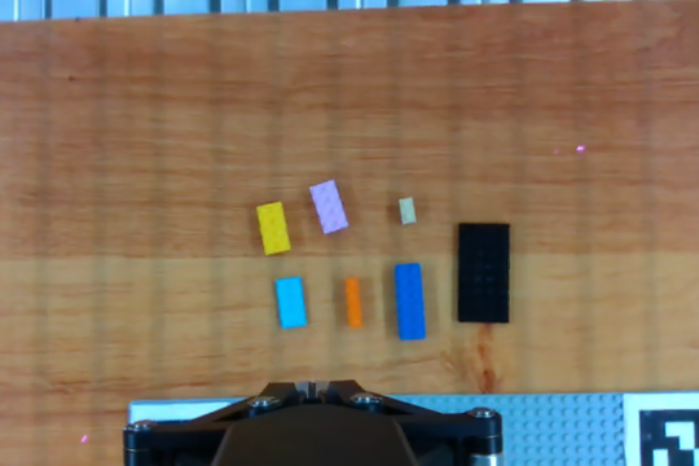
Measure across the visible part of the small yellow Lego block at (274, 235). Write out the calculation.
Actual size ≈ 3.2 cm
Edge pixels: (268, 205), (278, 253)
Size in the image = sqrt((278 - 268)^2 + (253 - 205)^2) = 49 px
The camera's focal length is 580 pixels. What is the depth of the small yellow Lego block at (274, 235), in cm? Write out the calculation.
Depth = focal length * actual size / size in the image = 580 * 3.2 / 49 = 37.9 cm
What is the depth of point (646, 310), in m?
0.374
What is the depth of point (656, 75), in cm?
37.9
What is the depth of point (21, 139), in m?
0.404
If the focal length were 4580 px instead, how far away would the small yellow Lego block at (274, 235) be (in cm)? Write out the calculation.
Depth = focal length * actual size / size in the image = 4580 * 3.2 / 49 = 299.1 cm
